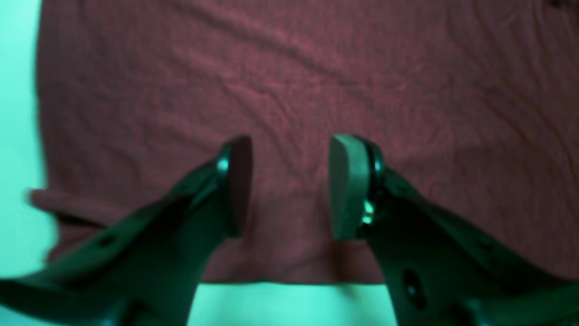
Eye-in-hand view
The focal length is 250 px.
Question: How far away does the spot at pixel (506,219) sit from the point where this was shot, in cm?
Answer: about 17.6cm

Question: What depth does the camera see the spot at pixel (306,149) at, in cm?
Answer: about 17.2cm

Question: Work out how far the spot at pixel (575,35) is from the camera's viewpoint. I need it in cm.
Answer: about 17.6cm

